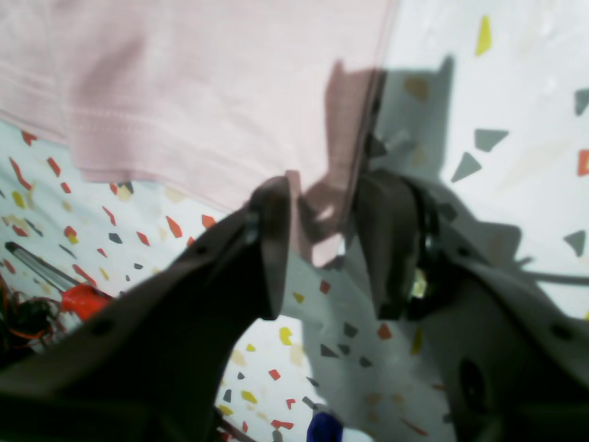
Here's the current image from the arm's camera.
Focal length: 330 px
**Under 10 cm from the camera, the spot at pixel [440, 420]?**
no

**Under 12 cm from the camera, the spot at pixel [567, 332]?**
yes

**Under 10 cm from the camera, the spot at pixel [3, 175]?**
no

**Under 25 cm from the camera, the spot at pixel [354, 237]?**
yes

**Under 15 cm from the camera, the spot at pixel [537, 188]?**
yes

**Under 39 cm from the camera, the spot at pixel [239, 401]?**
yes

